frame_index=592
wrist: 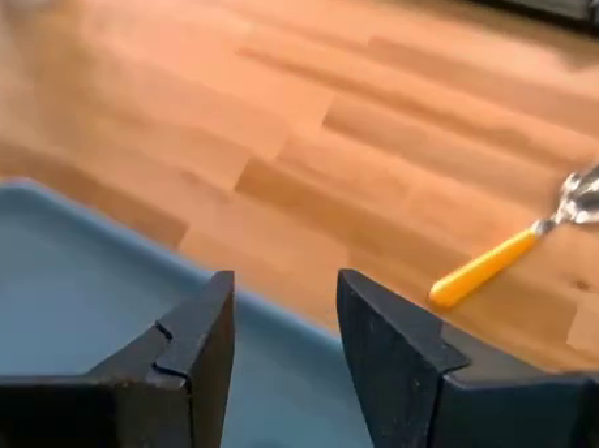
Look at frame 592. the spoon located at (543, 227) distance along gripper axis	9 inches
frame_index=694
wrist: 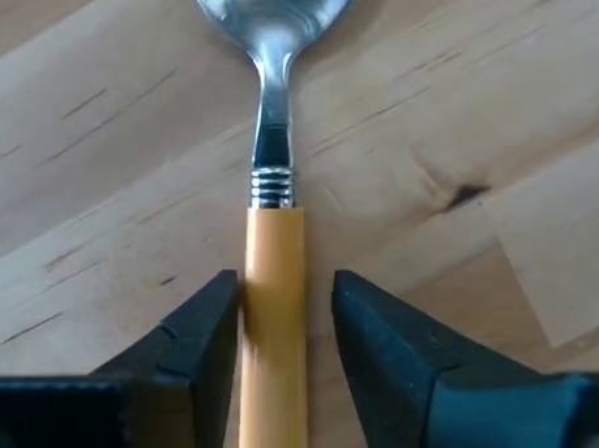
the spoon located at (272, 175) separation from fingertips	1 inch
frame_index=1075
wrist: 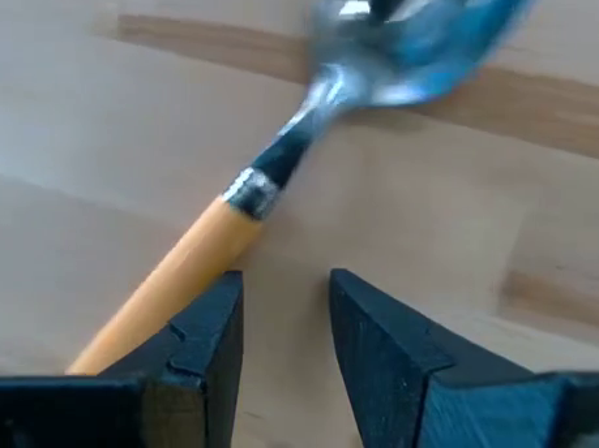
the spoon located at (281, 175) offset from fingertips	0 inches to the left / 1 inch up / 0 inches forward
